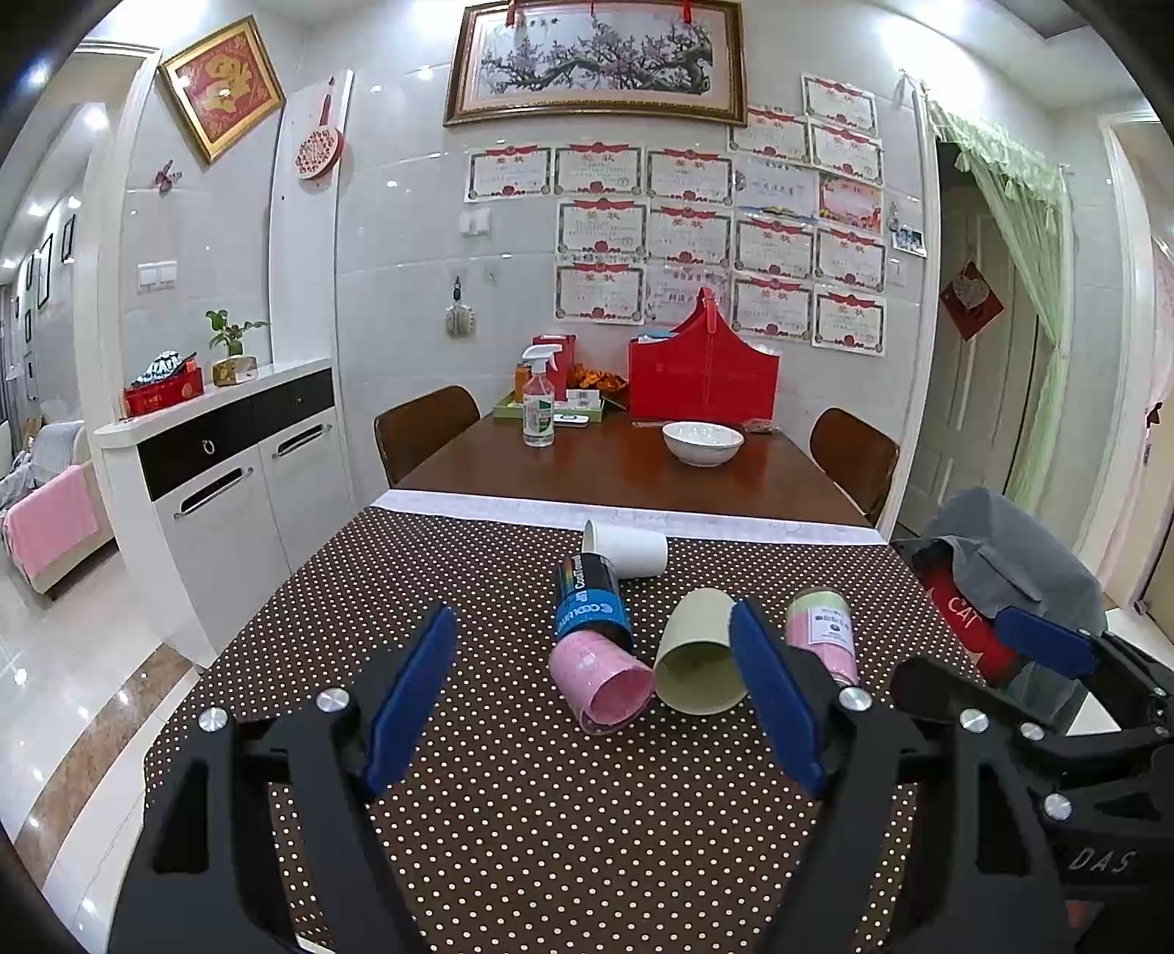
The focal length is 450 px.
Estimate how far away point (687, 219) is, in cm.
118.9
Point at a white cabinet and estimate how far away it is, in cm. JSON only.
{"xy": [235, 470], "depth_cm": 101.1}
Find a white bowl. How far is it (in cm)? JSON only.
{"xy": [703, 443], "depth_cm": 84.6}
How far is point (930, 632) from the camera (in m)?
0.405
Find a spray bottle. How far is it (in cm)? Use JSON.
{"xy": [538, 399], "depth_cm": 93.8}
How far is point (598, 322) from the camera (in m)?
1.347
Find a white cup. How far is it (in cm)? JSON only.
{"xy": [626, 546], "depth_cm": 49.3}
